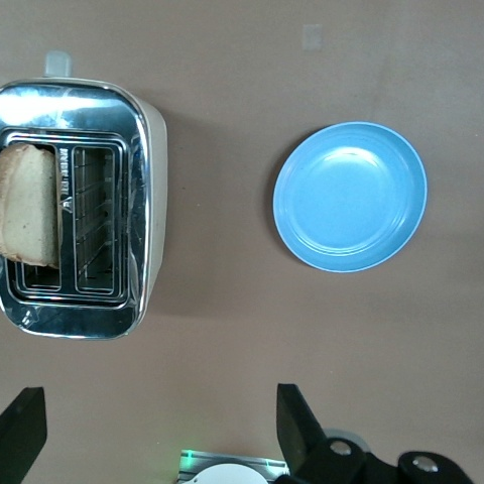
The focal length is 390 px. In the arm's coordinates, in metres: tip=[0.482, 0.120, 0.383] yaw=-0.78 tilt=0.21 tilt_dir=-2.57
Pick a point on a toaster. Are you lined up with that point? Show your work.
Toaster: at (106, 136)
Where the gripper would land: (193, 209)
Offset right in the image ≈ -0.068 m
Offset up in the image ≈ 0.101 m
Image right, in the arm's axes = (cos(yaw), sin(yaw)) = (cos(-0.78), sin(-0.78)) = (0.711, -0.703)
Image up, in the arm's axes = (-sin(yaw), cos(yaw)) = (0.703, 0.711)
Move = offset right × image right + offset up × image up = -0.068 × (0.711, -0.703) + 0.101 × (0.703, 0.711) = (0.023, 0.120) m
Goal = tip + move = (0.482, 0.120) + (0.023, 0.120) = (0.505, 0.240) m
Length of the move = √(0.023² + 0.120²) = 0.122 m
Lined up (within 0.02 m)? 0.122 ≥ 0.02, so no
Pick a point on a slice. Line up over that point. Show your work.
Slice: at (18, 226)
Where the gripper would land: (193, 209)
Offset right in the image ≈ -0.139 m
Offset up in the image ≈ 0.031 m (measured in the arm's xy plane; from this camera angle, the point appears below the landing spot)
Image right, in the arm's axes = (cos(yaw), sin(yaw)) = (cos(-0.78), sin(-0.78)) = (0.711, -0.703)
Image up, in the arm's axes = (-sin(yaw), cos(yaw)) = (0.703, 0.711)
Move = offset right × image right + offset up × image up = -0.139 × (0.711, -0.703) + 0.031 × (0.703, 0.711) = (-0.077, 0.120) m
Goal = tip + move = (0.482, 0.120) + (-0.077, 0.120) = (0.405, 0.240) m
Length of the move = √((-0.077)² + 0.120²) = 0.143 m
Lined up before moving (within 0.02 m)? 0.143 ≥ 0.02, so no
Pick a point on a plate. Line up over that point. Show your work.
Plate: at (350, 197)
Where the gripper would land: (193, 209)
Offset right in the image ≈ 0.210 m
Offset up in the image ≈ 0.015 m
Image right, in the arm's axes = (cos(yaw), sin(yaw)) = (cos(-0.78), sin(-0.78)) = (0.711, -0.703)
Image up, in the arm's axes = (-sin(yaw), cos(yaw)) = (0.703, 0.711)
Move = offset right × image right + offset up × image up = 0.210 × (0.711, -0.703) + 0.015 × (0.703, 0.711) = (0.160, -0.137) m
Goal = tip + move = (0.482, 0.120) + (0.160, -0.137) = (0.642, -0.017) m
Length of the move = √(0.160² + (-0.137)²) = 0.211 m
Lined up before moving (within 0.02 m)? 0.211 ≥ 0.02, so no
